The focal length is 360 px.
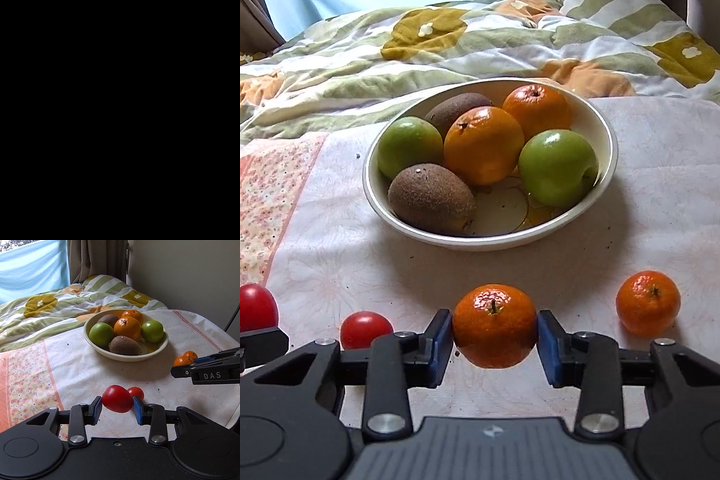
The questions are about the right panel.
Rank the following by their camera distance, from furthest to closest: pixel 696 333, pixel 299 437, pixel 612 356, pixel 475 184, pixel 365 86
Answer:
pixel 365 86 → pixel 475 184 → pixel 696 333 → pixel 612 356 → pixel 299 437

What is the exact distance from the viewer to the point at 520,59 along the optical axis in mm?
718

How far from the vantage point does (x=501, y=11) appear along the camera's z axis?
91.7 centimetres

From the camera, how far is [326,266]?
26.3cm

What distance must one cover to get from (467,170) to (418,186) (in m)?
0.039

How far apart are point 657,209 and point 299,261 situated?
0.283 metres

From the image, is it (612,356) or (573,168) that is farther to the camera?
(573,168)

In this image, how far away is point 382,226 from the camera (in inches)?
10.94

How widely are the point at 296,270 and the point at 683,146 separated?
1.147 ft

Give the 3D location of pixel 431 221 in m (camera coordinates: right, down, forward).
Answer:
(-0.031, -0.012, 0.229)

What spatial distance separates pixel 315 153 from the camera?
1.175 feet

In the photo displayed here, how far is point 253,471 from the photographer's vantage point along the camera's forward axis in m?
0.039

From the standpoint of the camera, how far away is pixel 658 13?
2.498 ft

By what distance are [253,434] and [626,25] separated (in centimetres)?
107.4

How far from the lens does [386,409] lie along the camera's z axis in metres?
0.063

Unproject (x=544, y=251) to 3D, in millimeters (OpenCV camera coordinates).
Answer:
(44, 8, 242)

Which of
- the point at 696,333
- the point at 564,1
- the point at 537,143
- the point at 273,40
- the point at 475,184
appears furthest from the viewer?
the point at 273,40

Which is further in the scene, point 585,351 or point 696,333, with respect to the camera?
point 696,333

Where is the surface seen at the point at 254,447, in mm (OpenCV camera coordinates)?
(-38, 35, 44)

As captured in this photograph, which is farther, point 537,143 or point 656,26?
point 656,26

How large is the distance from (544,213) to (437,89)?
540 millimetres

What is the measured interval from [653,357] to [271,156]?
430 millimetres

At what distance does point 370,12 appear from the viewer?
0.966m
